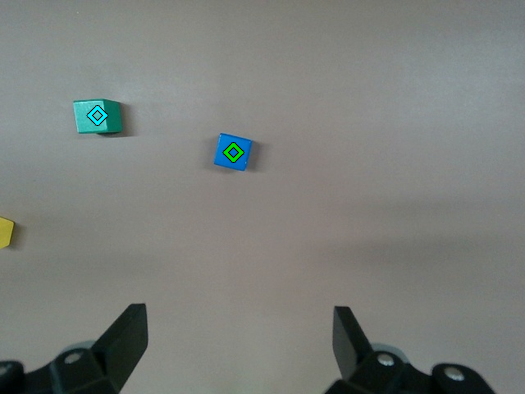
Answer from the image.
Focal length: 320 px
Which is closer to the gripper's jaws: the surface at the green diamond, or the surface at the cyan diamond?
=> The surface at the green diamond is nearer.
